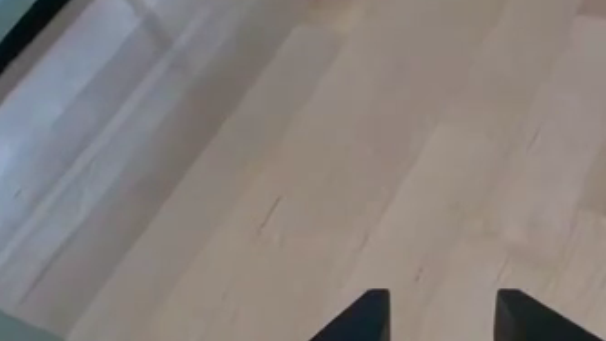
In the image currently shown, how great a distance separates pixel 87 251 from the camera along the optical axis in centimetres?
39.2

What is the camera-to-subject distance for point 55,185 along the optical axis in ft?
1.434

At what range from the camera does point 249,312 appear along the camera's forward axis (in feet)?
1.065

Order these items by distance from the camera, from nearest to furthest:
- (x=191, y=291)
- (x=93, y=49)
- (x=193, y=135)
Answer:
(x=191, y=291) → (x=193, y=135) → (x=93, y=49)

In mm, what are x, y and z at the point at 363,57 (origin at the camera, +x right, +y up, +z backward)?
(42, 76, -402)

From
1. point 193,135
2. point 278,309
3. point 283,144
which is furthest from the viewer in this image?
point 193,135

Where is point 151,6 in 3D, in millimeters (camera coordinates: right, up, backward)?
(-123, 135, -519)

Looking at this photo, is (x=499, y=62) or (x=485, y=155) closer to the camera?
(x=485, y=155)

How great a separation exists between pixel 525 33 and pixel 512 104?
0.185ft

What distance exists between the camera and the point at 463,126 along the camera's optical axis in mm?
342

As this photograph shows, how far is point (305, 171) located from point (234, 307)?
0.303ft

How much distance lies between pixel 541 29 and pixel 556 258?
0.159m

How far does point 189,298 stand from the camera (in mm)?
344

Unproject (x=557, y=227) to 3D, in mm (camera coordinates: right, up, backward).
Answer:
(131, -29, -286)

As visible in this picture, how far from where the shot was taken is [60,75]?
509 millimetres

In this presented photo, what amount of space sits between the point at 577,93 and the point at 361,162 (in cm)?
13.3

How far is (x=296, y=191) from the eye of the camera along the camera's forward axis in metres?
0.359

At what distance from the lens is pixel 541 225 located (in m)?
0.290

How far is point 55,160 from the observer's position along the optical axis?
17.79 inches

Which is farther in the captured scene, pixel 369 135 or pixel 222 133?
pixel 222 133

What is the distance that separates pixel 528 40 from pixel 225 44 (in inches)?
8.71

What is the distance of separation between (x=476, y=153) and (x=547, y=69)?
0.072 m

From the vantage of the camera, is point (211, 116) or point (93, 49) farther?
point (93, 49)
